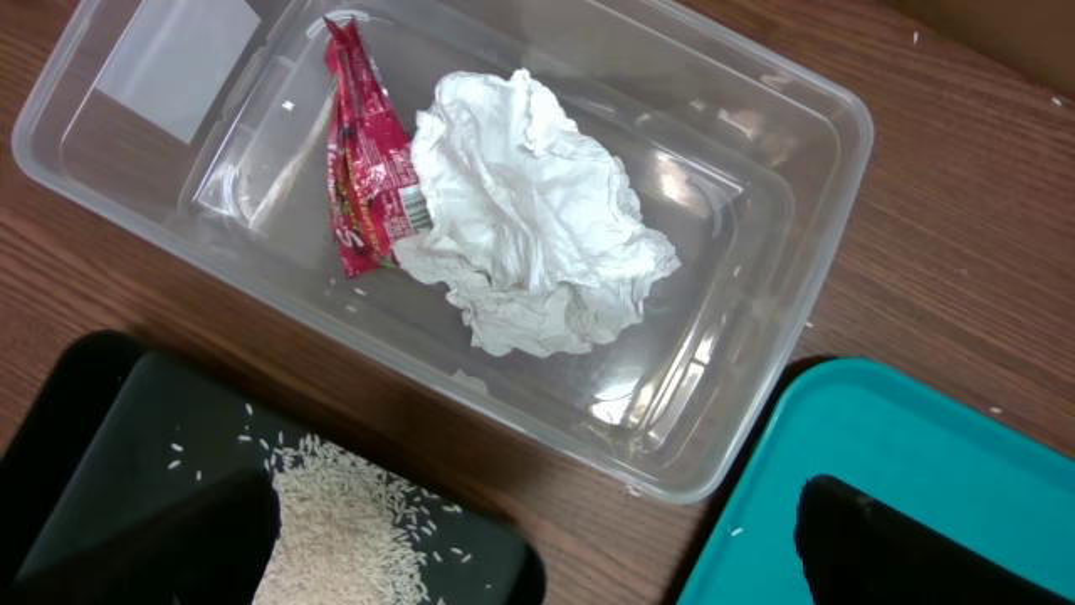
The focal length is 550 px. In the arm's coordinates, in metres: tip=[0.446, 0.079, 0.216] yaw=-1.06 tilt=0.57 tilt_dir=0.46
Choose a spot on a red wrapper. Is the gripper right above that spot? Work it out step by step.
Red wrapper: at (375, 194)
Spot straight below the gripper: (523, 408)
Offset right in the picture: about -0.082 m
Offset up in the picture: about 0.116 m
Picture right, in the arm's axes = (cos(yaw), sin(yaw)) = (cos(-1.06), sin(-1.06)) = (0.489, -0.872)
Picture up, in the arm's axes = (-sin(yaw), cos(yaw)) = (0.872, 0.489)
Move = offset right * picture right + offset up * picture up = -0.082 * (0.489, -0.872) + 0.116 * (0.872, 0.489) = (0.061, 0.128) m
Goal = tip + move = (0.446, 0.079) + (0.061, 0.128) = (0.507, 0.207) m
Length of the move = sqrt(0.061^2 + 0.128^2) = 0.142 m
Lined up (within 0.02 m)? 0.142 >= 0.02, so no
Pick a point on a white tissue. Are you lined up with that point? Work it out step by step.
White tissue: at (546, 257)
Spot straight below the gripper: (523, 408)
Offset right in the picture: about 0.011 m
Offset up in the picture: about 0.081 m
Picture right, in the arm's axes = (cos(yaw), sin(yaw)) = (cos(-1.06), sin(-1.06)) = (0.489, -0.872)
Picture up, in the arm's axes = (-sin(yaw), cos(yaw)) = (0.872, 0.489)
Move = offset right * picture right + offset up * picture up = 0.011 * (0.489, -0.872) + 0.081 * (0.872, 0.489) = (0.076, 0.030) m
Goal = tip + move = (0.446, 0.079) + (0.076, 0.030) = (0.522, 0.109) m
Length of the move = sqrt(0.076^2 + 0.030^2) = 0.082 m
Lined up (within 0.02 m)? 0.082 >= 0.02, so no
